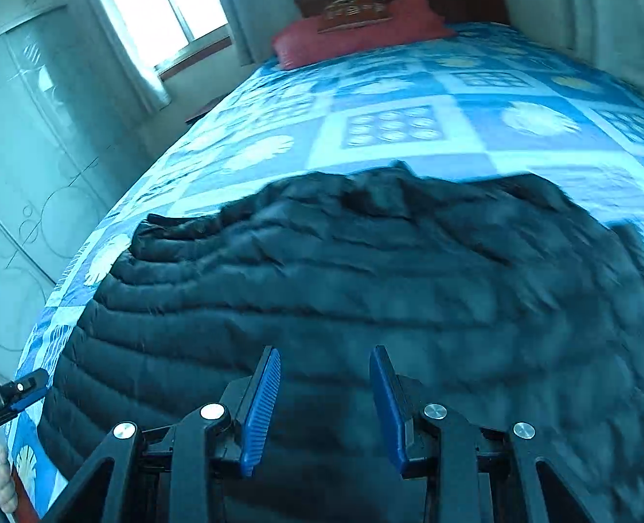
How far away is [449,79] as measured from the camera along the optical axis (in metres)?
0.53

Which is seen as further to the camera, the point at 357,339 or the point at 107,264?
the point at 107,264

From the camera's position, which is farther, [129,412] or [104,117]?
[104,117]

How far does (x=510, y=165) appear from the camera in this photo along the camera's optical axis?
295 millimetres

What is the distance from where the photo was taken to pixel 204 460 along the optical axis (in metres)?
0.05

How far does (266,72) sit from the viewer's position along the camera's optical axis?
4.149 feet

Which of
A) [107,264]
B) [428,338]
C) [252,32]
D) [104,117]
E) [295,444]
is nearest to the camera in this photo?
[295,444]

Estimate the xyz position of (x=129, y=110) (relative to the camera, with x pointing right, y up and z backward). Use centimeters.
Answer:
(-154.4, 124.7, -183.2)

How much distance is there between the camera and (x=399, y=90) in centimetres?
54.6

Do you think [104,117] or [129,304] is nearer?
[129,304]

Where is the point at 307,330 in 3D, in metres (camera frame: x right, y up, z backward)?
(-0.008, -0.040, -0.174)

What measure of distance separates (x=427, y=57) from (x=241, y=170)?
2.278 ft

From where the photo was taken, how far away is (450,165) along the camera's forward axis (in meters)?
0.33

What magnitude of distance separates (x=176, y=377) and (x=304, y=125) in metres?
0.51

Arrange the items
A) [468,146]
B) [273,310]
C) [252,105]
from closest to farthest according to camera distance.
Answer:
[273,310], [468,146], [252,105]

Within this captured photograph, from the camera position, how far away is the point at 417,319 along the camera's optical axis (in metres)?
0.16

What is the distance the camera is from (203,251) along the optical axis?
0.844 feet

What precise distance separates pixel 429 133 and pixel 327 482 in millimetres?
434

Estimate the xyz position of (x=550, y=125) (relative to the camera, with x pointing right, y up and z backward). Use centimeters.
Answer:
(34.8, 21.7, -32.8)

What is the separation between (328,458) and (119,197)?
8.128 ft

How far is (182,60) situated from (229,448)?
7.664 feet

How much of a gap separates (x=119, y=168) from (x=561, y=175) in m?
2.59

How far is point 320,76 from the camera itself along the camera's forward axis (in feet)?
2.82
